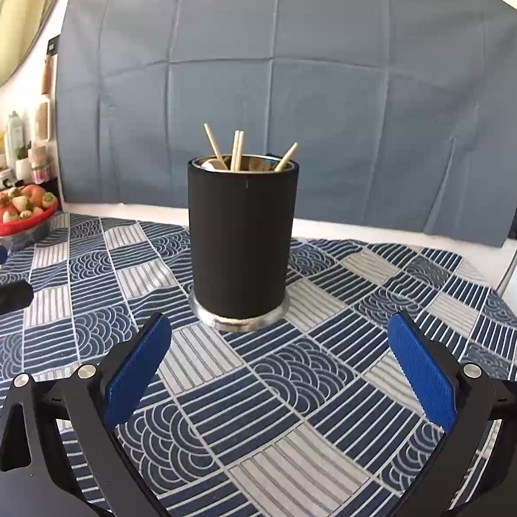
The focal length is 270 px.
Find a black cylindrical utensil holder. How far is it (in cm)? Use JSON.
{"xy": [241, 215], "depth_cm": 22.1}
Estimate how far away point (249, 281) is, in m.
0.251
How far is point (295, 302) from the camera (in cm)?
31.7
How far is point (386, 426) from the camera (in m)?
0.168
